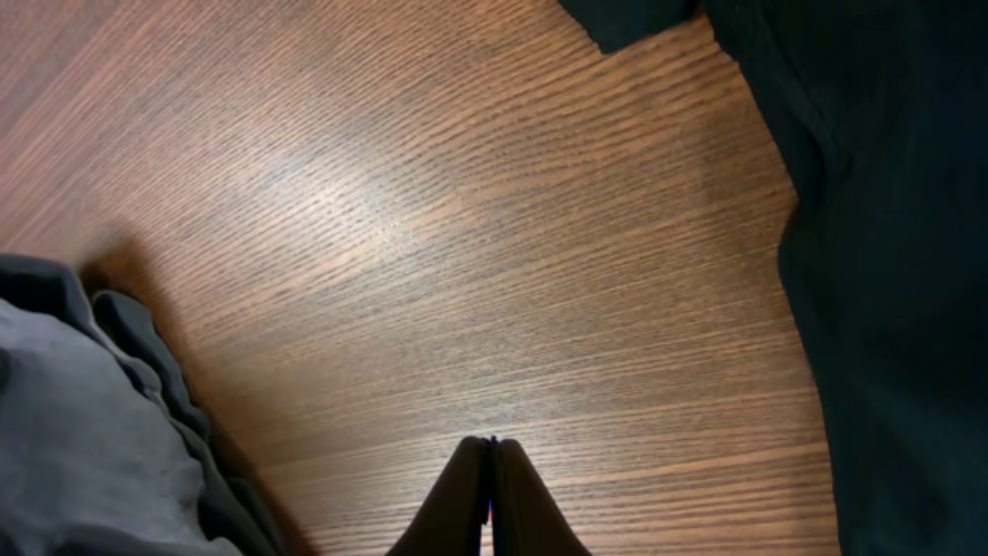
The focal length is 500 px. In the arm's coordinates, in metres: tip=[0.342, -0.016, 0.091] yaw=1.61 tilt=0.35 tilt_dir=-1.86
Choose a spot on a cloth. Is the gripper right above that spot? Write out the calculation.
Cloth: at (866, 68)
Going straight down, the gripper lands at: (580, 289)
Offset right in the image ≈ 0.075 m
Offset up in the image ≈ 0.074 m
Image right, in the arm's axes = (cos(yaw), sin(yaw)) = (cos(1.61), sin(1.61)) = (-0.039, 0.999)
Image up, in the arm's axes = (-sin(yaw), cos(yaw)) = (-0.999, -0.039)
Move = offset right × image right + offset up × image up = 0.075 × (-0.039, 0.999) + 0.074 × (-0.999, -0.039) = (-0.077, 0.072) m
Goal = tip + move = (0.342, -0.016) + (-0.077, 0.072) = (0.265, 0.056) m
Length of the move = √((-0.077)² + 0.072²) = 0.105 m
Lined up (within 0.02 m)? 0.105 ≥ 0.02, so no
